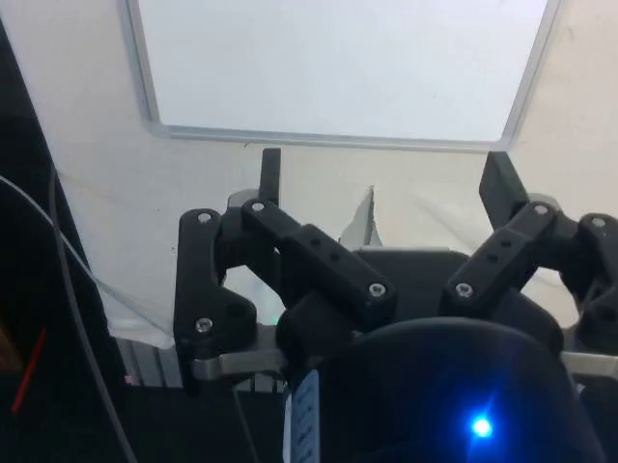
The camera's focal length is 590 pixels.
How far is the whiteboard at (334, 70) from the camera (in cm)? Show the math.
Actual size ≈ 36.4 cm
Edge pixels: (151, 70), (523, 70)
Apparent size = 523 - 151 = 372 px
Depth = focal length · actual size / apparent size = 590 · 36.4 / 372 = 57.7 cm
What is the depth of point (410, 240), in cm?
74.7
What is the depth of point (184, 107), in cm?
61.1
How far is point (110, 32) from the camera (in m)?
0.552
